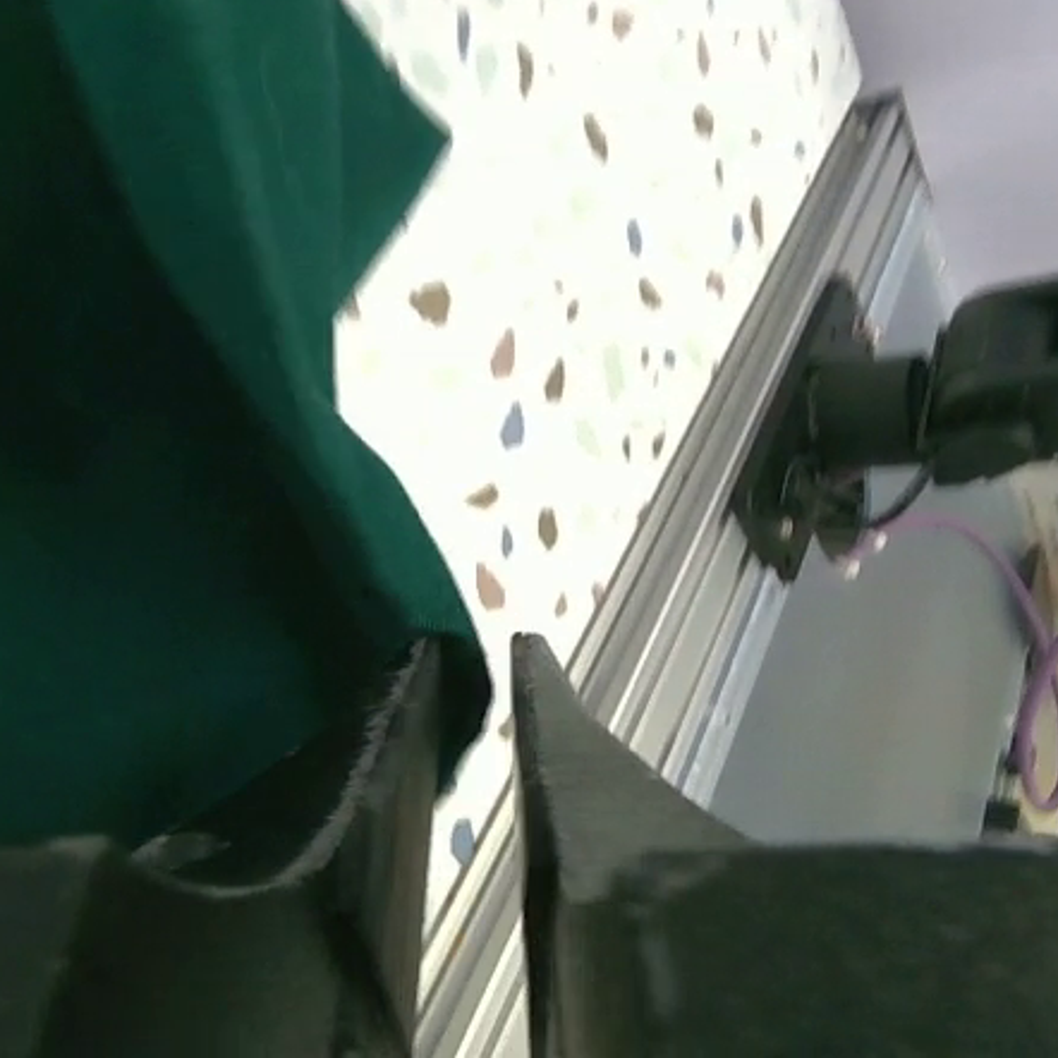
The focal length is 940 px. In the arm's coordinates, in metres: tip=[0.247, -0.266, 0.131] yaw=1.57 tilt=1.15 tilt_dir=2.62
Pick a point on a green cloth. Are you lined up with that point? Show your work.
Green cloth: at (32, 568)
Spot straight below the gripper: (256, 624)
Error right in the image ≈ -0.034 m
Error up in the image ≈ 0.011 m
Image right, in the arm's axes = (cos(yaw), sin(yaw)) = (cos(1.57), sin(1.57)) = (0.001, 1.000)
Image up, in the arm's axes = (-sin(yaw), cos(yaw)) = (-1.000, 0.001)
Move = error right · image right + error up · image up = -0.034 · (0.001, 1.000) + 0.011 · (-1.000, 0.001) = (-0.011, -0.034) m
Target = tip + move = (0.247, -0.266) + (-0.011, -0.034) = (0.236, -0.300) m
Length of the move = √((-0.011)² + (-0.034)²) = 0.036 m
Lined up (within 0.02 m)? 0.036 ≥ 0.02, so no
